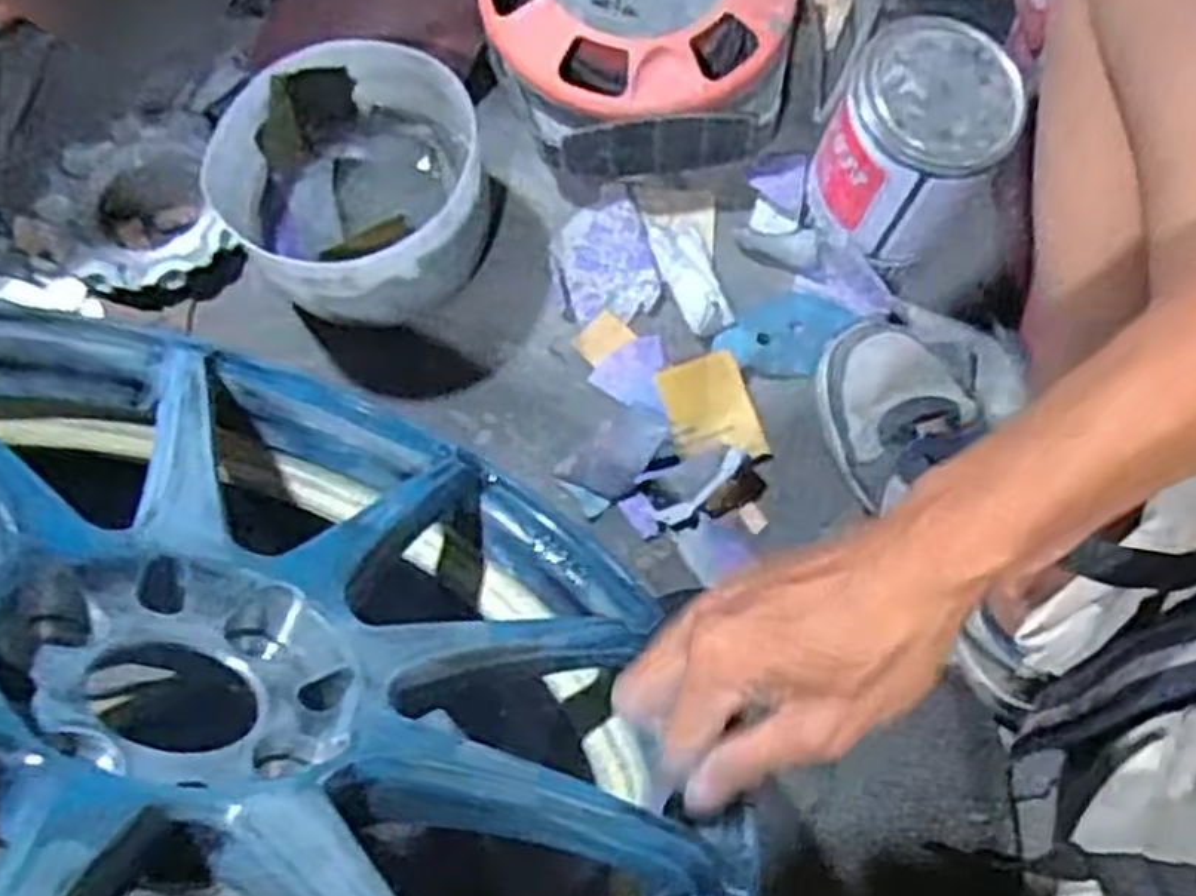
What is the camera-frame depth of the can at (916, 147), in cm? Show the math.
Edges: (934, 16), (936, 310)
Physical span across the line of sight: about 18.8 cm
Span in the image = sqrt((936 - 934)^2 + (310 - 16)^2) = 294 px
Focal length: about 1090 px
Depth = focal length * physical span / span in the image = 1090 * 18.8 / 294 = 69.7 cm
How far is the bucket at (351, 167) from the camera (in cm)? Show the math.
Edges: (199, 182), (491, 182)
Physical span across the line of sight: about 18.6 cm
Span in the image = 491 - 199 = 292 px
Depth = focal length * physical span / span in the image = 1090 * 18.6 / 292 = 69.4 cm
